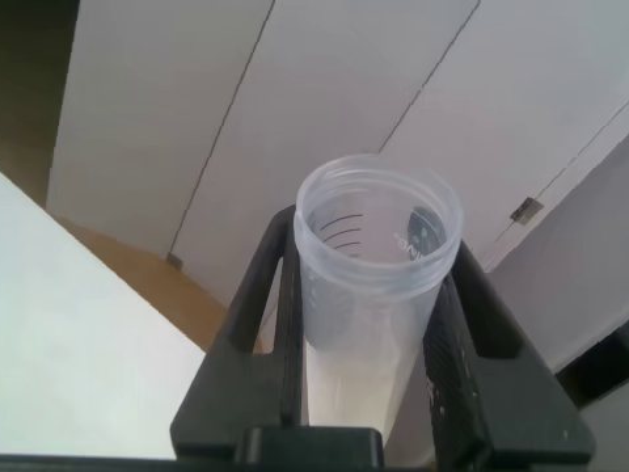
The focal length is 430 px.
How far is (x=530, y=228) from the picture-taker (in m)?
0.66

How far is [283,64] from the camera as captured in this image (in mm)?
1015

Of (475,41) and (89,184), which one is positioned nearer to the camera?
(475,41)

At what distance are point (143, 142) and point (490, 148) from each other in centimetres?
91.2

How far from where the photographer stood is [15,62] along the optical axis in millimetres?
1897

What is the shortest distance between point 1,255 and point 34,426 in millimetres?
159

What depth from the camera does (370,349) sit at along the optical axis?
0.10 m

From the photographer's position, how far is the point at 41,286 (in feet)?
1.19

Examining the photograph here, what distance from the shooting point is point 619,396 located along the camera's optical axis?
3.641 ft

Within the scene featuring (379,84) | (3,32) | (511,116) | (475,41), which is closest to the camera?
(511,116)

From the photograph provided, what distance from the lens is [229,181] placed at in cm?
121.2

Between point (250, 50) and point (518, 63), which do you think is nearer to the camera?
point (518, 63)

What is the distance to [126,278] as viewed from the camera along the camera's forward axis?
1286 millimetres

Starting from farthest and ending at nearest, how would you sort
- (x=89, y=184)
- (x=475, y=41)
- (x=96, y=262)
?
(x=89, y=184)
(x=475, y=41)
(x=96, y=262)

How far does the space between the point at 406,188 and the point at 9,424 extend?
1.030 ft

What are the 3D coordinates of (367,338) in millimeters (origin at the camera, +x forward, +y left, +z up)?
(98, -12, -24)

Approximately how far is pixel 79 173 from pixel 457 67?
3.514 ft

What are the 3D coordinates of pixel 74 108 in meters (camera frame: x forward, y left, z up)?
(1.152, 0.646, 0.343)

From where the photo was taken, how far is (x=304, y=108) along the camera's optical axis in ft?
3.41

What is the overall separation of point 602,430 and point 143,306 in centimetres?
131.5

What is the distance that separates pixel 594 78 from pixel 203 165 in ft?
3.10

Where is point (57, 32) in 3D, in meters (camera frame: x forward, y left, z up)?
(2.248, 1.349, 1.068)

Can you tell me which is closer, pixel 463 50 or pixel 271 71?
pixel 463 50
